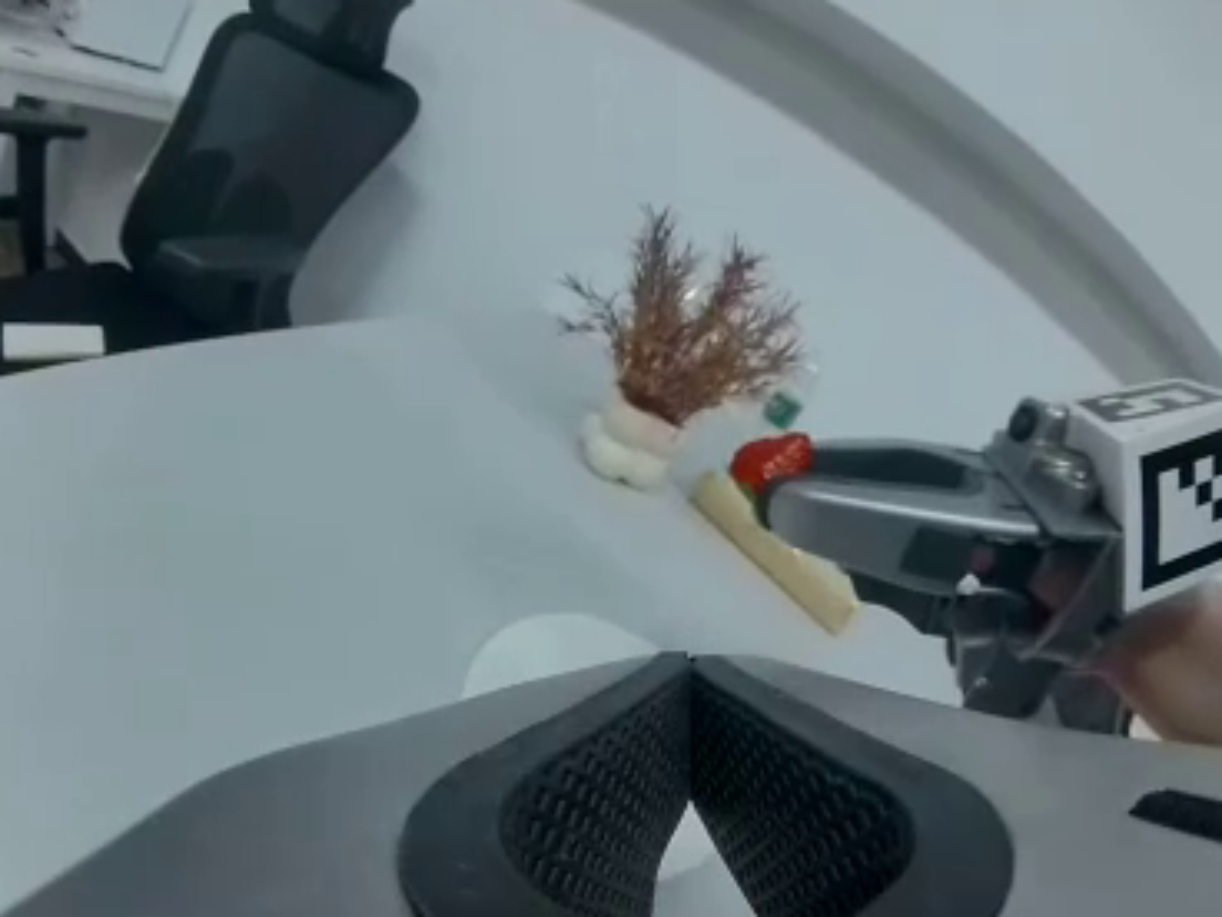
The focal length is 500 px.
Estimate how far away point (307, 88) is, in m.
0.709
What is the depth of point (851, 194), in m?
0.860
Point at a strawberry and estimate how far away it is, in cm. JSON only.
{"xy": [765, 456], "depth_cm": 19.9}
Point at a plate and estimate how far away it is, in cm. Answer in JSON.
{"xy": [559, 652], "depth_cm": 25.8}
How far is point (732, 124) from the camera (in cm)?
84.9
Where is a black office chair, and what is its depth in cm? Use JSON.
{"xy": [254, 181], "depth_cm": 70.5}
